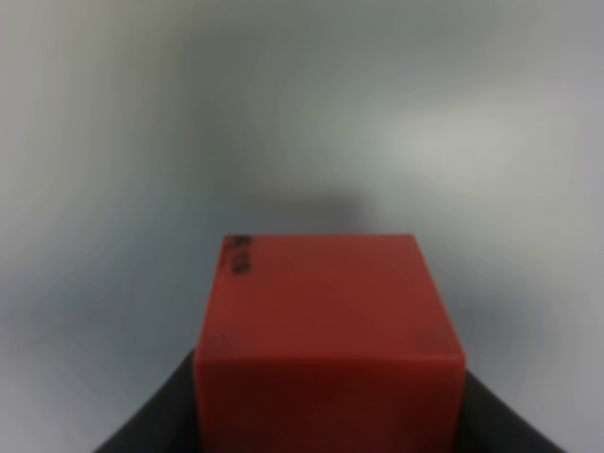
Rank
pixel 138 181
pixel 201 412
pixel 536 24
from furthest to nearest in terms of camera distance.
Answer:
pixel 138 181
pixel 536 24
pixel 201 412

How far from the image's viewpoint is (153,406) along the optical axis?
9.5 cm

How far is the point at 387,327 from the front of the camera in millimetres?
97

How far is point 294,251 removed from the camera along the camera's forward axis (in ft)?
0.38

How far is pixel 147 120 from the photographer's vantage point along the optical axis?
0.16 m

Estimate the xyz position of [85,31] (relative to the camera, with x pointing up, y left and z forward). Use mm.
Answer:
(54, 60, 156)

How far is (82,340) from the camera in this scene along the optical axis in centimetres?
17.9

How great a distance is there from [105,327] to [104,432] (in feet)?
0.12

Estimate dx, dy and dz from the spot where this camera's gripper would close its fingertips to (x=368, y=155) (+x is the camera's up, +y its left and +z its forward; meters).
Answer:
(0.051, -0.013, 0.033)

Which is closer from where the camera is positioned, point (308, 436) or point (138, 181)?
point (308, 436)

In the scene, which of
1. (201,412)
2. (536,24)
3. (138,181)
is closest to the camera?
(201,412)

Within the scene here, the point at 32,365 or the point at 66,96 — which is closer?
the point at 66,96

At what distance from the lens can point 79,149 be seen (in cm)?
16.5

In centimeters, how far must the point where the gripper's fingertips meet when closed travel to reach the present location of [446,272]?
5.6

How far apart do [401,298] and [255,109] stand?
7.6 centimetres

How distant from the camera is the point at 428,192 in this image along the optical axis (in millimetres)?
157

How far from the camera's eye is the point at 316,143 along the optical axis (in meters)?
0.16

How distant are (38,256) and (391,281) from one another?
117 millimetres

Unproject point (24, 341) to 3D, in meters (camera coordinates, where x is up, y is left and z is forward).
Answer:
(-0.035, 0.089, 0.182)

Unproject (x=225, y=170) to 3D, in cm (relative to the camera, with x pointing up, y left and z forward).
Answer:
(1.7, 2.3, 16.1)

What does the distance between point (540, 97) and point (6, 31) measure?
145mm

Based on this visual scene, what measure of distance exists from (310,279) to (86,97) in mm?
93

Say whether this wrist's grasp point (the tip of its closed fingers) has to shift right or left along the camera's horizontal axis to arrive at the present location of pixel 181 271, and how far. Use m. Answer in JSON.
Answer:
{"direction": "left", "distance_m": 0.041}

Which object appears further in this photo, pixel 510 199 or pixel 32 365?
pixel 32 365

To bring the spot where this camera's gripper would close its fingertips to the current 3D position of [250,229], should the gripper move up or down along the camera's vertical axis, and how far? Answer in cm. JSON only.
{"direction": "up", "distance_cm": 3.0}

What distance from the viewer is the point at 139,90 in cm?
15.9

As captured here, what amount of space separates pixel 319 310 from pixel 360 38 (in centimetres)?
8.2
